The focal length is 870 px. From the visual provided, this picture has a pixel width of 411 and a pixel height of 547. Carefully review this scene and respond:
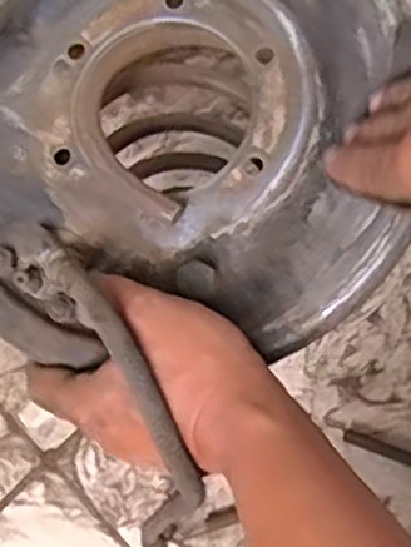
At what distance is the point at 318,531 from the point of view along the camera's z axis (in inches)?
11.90

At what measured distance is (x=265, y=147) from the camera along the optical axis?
422mm

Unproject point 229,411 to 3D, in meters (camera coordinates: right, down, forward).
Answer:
(0.010, 0.055, 0.347)

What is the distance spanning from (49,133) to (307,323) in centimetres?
16.6

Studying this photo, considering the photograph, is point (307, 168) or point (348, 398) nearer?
point (307, 168)

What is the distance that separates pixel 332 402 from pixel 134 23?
35.8cm

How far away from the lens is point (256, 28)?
0.43 m

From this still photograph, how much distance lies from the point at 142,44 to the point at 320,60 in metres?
0.09

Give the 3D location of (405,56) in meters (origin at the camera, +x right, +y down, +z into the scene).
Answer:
(0.091, -0.099, 0.396)

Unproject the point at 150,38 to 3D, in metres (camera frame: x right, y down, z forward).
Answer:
(-0.027, -0.119, 0.440)

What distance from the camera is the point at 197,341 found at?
0.37 meters

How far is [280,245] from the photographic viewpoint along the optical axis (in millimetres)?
422

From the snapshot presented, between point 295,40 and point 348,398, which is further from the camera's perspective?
point 348,398

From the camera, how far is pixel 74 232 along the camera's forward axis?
0.43 m

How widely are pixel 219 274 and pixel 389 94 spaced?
0.11 metres

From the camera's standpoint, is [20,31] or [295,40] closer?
[295,40]

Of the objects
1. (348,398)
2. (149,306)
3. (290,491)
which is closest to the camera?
(290,491)

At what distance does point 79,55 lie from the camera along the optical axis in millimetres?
450

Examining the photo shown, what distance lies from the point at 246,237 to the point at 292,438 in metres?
0.12

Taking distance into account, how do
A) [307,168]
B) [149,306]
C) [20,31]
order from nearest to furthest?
[149,306], [307,168], [20,31]

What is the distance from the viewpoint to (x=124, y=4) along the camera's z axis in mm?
451

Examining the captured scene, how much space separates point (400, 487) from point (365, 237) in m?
0.32

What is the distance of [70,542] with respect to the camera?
663mm
